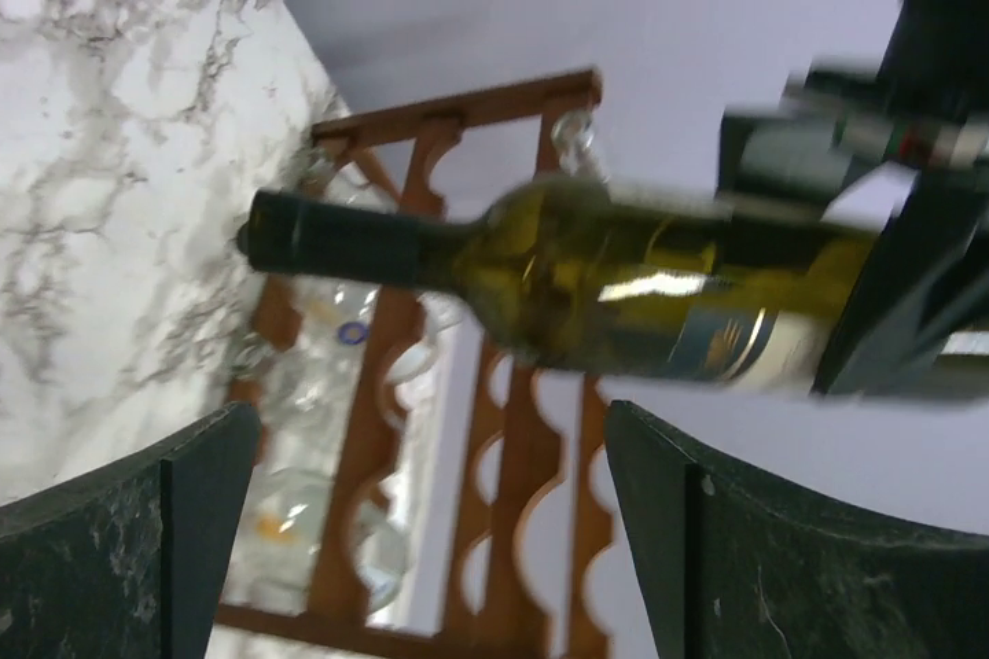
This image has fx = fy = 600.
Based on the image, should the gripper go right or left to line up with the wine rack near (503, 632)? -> right
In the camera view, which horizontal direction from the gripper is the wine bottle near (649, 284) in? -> right
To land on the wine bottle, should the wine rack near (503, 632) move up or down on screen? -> up
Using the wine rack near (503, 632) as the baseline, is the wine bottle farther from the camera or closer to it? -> closer
